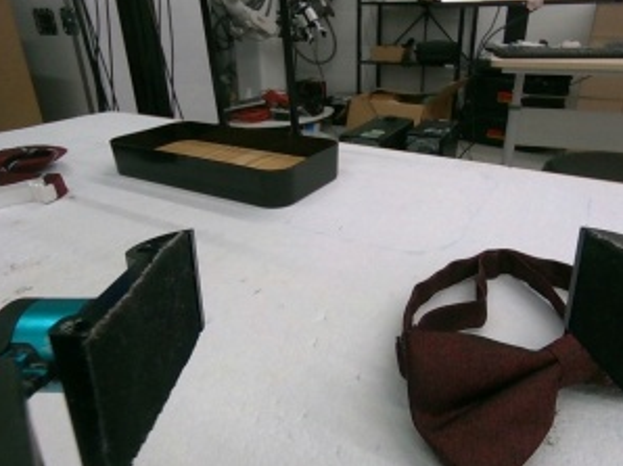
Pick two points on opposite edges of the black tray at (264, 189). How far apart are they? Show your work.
Physical span ≈ 19.8 cm
Opposite edges: (117, 156), (335, 172)
Span in the image = √((335 − 117)² + (172 − 156)²) = 219 px
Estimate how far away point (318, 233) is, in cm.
30.5
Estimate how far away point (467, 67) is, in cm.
288.9
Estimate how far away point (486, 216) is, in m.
0.324
